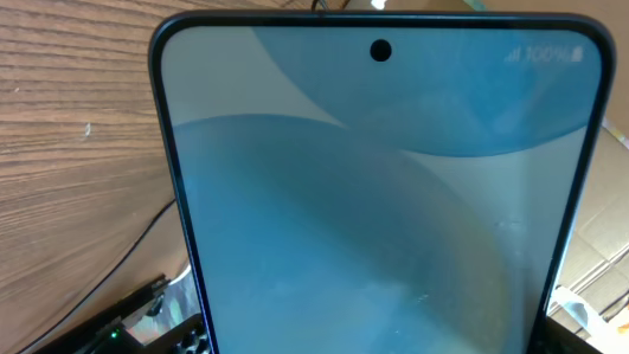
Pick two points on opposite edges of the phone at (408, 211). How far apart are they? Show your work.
True size ≈ 7.4 cm
Edge pixels: (180, 211), (573, 211)
Apparent size = 573 - 180 = 393 px
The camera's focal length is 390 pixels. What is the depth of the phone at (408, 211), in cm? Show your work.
Depth = focal length * true size / apparent size = 390 * 7.4 / 393 = 7.3 cm
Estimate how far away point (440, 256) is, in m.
0.077
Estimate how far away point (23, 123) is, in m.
0.214
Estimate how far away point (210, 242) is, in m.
0.076
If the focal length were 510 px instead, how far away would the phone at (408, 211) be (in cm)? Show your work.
Depth = focal length * true size / apparent size = 510 * 7.4 / 393 = 9.6 cm
